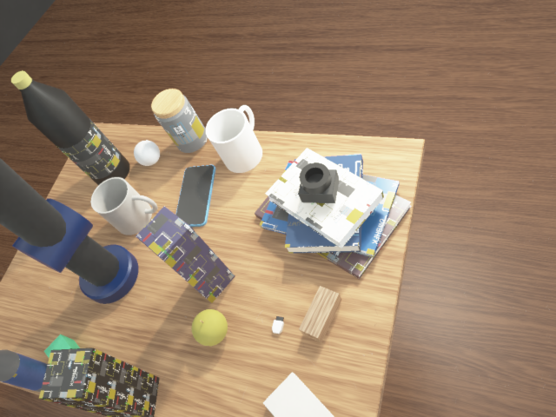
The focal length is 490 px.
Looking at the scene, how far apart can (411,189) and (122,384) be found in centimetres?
59.3

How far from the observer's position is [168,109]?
1003mm

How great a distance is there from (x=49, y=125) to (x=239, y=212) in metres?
0.397

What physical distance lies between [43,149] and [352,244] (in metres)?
2.194

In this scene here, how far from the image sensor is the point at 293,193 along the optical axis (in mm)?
888

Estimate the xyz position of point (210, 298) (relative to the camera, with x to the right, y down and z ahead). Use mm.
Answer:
(-122, 163, 895)

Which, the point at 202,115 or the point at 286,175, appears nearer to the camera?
the point at 286,175

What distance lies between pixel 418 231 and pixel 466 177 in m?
0.279

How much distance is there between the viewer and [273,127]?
218.5cm

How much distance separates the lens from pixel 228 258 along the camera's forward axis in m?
0.946

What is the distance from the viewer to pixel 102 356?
2.342 ft

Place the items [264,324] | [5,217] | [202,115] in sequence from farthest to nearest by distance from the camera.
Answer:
[202,115], [264,324], [5,217]

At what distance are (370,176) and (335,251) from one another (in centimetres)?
16.3

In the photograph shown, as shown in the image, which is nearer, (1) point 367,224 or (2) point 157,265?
(1) point 367,224

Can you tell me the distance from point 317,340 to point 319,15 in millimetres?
2049

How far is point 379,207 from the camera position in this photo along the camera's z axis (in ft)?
2.894

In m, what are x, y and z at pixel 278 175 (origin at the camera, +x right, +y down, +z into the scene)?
(0.001, -0.069, 1.012)

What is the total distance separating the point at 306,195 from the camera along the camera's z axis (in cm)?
84.8

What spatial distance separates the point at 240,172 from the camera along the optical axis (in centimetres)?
104.1

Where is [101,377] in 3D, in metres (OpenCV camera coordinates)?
(-0.253, 0.242, 0.706)

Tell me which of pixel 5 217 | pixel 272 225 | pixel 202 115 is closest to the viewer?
pixel 5 217

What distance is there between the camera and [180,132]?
1044 mm

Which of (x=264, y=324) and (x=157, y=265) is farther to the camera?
(x=157, y=265)
